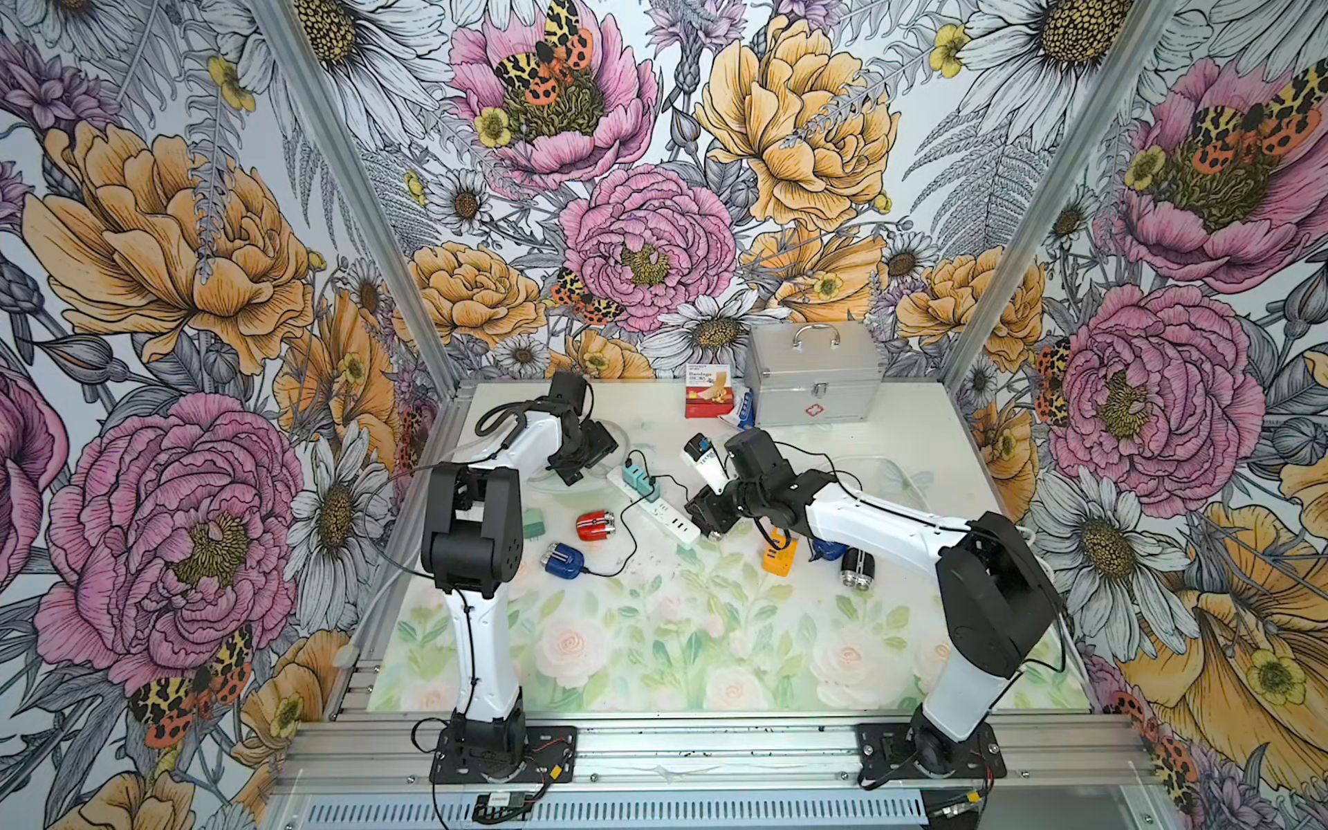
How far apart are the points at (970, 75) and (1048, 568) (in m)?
0.832
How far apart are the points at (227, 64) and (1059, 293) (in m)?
1.275
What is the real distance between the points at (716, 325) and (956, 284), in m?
0.499
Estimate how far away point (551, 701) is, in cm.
80.4
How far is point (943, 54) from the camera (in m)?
0.778
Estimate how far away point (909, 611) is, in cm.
89.3
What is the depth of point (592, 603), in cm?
90.4
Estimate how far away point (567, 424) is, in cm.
77.5
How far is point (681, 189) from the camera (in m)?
0.925
